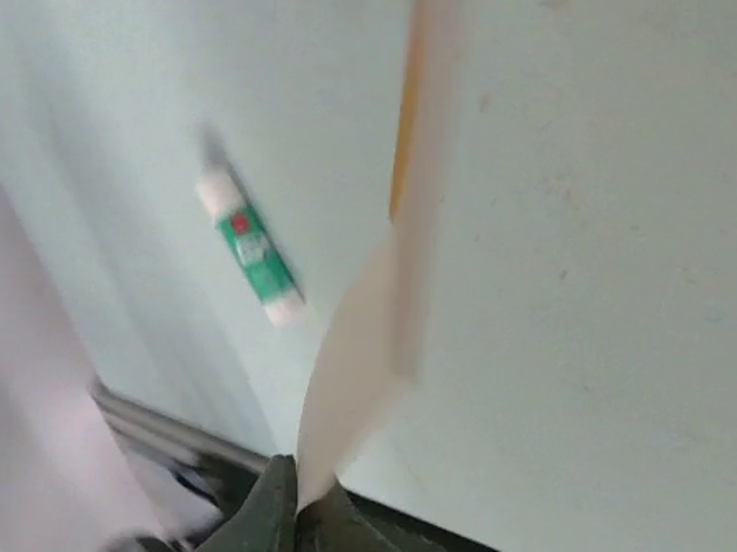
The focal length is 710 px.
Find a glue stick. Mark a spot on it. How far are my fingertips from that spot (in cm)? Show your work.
Where the fingertips would meet: at (297, 465), depth: about 14.9 cm
Glue stick: at (233, 214), depth: about 34.9 cm
Forward = object depth - fingertip depth = 34.9 - 14.9 = 20.0 cm
Right of the fingertips: about -3.2 cm
Down from the fingertips: about -10.0 cm
Distance = sqrt(forward^2 + right^2 + down^2) = sqrt(20.0^2 + (-3.2)^2 + (-10.0)^2) = 22.6 cm
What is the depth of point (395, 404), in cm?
35.7
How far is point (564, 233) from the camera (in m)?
0.23
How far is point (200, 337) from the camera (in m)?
0.49
